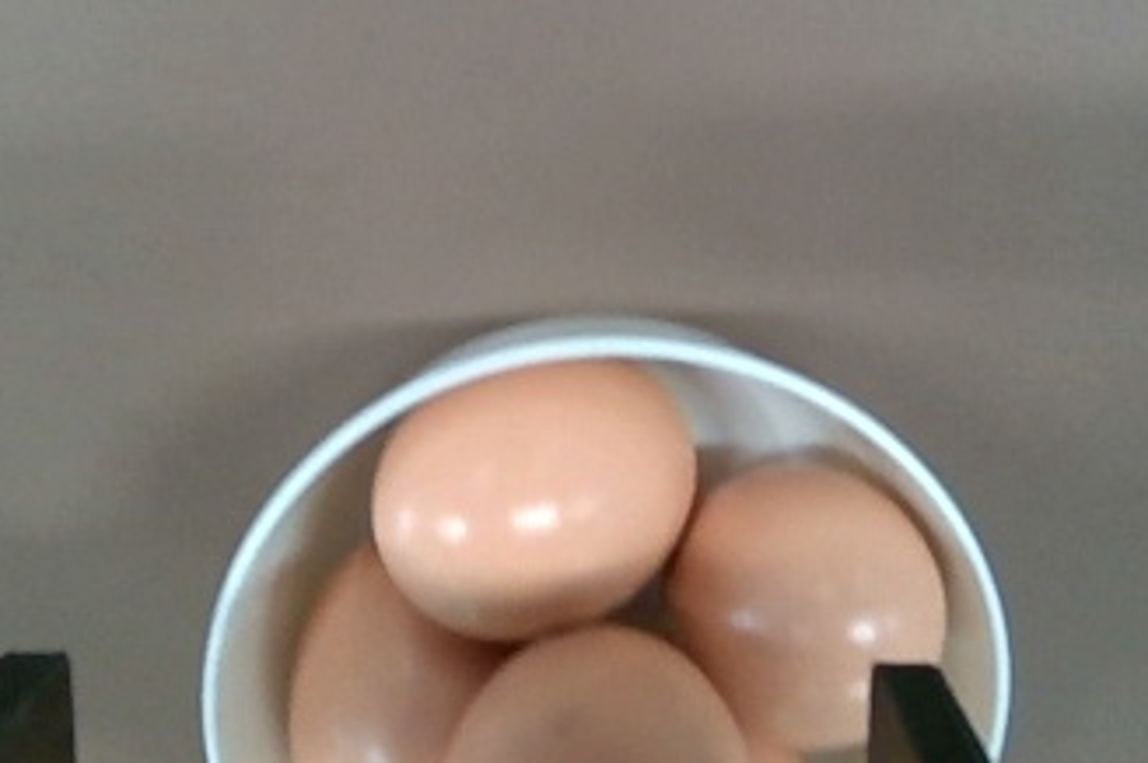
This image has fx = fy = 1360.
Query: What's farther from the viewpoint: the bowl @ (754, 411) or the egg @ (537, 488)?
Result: The bowl
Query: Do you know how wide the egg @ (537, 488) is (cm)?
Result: Approximately 4.8 centimeters
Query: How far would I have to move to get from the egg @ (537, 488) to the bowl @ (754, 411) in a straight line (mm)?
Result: Approximately 45 millimeters
